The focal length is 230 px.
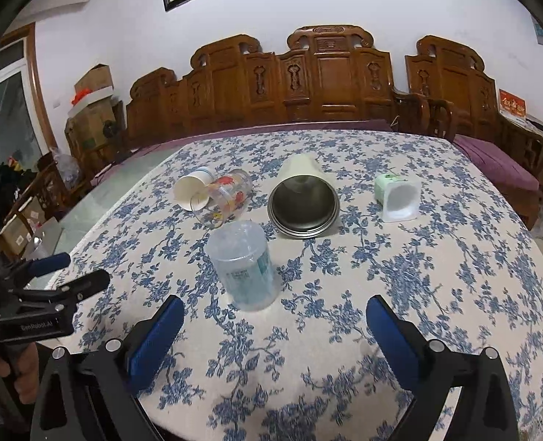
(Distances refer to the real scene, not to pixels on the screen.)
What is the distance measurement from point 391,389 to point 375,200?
287 millimetres

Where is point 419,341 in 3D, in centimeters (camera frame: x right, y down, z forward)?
(5.8, 4.6, 6.5)

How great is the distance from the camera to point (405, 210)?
294mm

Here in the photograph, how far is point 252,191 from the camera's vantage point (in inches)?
16.94

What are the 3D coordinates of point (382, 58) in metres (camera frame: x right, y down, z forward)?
(0.647, -0.980, 0.959)

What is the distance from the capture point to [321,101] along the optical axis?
1202mm

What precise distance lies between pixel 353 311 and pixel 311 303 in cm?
4.5

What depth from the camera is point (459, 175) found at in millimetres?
384

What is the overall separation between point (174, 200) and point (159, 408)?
40.6cm

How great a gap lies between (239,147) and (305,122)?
2.541 ft

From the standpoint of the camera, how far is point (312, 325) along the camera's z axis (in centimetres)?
20.1

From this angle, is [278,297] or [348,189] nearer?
[278,297]

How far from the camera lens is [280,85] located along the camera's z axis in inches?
48.36

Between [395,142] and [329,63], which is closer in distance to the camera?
[395,142]

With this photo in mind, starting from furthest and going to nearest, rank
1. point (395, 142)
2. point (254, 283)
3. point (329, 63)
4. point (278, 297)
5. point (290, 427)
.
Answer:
point (329, 63) → point (395, 142) → point (278, 297) → point (254, 283) → point (290, 427)

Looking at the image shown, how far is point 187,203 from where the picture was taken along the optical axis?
404 mm

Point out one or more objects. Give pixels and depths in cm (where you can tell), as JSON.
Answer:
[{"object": "small green cup", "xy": [399, 199], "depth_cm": 28.6}, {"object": "floral tablecloth", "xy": [423, 281], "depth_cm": 21.1}, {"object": "clear plastic cup", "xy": [245, 265]}, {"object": "cream steel-lined tumbler", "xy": [302, 204], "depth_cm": 31.7}, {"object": "flowered glass", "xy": [227, 201]}, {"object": "white paper cup", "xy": [191, 191]}]

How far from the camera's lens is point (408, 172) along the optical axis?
0.413m
